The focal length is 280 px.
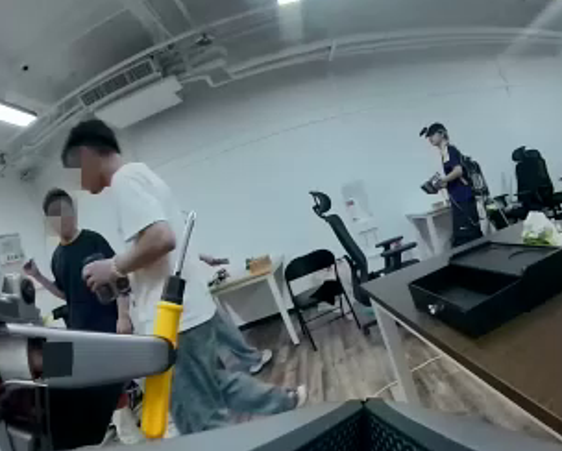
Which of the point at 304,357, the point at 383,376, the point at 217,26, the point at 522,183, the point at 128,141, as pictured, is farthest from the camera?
the point at 128,141

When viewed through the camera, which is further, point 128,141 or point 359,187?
point 128,141

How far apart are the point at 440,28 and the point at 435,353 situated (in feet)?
11.474

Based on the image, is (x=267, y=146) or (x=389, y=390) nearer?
(x=389, y=390)

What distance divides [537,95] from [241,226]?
14.794 feet

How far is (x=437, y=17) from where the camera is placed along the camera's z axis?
8.795 ft

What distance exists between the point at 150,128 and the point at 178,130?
0.414 m

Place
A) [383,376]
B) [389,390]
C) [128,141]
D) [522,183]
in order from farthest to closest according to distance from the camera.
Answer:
[128,141] > [522,183] > [383,376] > [389,390]

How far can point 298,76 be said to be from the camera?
334.1 cm

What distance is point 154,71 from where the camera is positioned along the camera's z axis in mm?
2665

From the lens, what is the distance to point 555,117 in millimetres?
2694

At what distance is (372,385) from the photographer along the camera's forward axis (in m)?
1.377

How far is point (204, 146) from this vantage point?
11.545 ft

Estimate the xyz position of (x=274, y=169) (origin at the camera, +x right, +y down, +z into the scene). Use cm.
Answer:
(-8.6, -66.2, 336.5)

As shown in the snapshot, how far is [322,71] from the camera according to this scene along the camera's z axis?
10.811ft

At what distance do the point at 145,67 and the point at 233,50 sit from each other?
0.951m

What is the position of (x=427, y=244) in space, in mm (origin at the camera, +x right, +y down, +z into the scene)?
(1742, 204, 3007)

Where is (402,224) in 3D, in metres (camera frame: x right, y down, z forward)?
(1.418, -0.037, 3.091)

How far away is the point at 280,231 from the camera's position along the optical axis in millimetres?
3332

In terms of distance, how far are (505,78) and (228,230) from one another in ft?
14.006

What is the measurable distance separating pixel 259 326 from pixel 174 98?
283.7cm

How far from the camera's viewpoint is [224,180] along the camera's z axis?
11.375 feet

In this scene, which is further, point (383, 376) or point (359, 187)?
point (359, 187)
